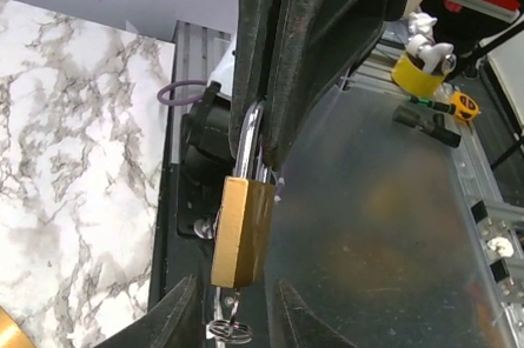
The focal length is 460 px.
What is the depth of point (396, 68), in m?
0.90
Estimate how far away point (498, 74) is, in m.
2.75
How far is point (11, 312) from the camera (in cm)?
45.2
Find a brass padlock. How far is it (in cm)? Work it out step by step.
Pixel: (244, 223)
Opposite edges: (234, 287), (262, 103)
Apparent size = √((262 − 234)² + (287 − 103)²) = 186 px
True size ≈ 5.5 cm
Distance = focal length × true size / apparent size = 460 × 5.5 / 186 = 13.6 cm
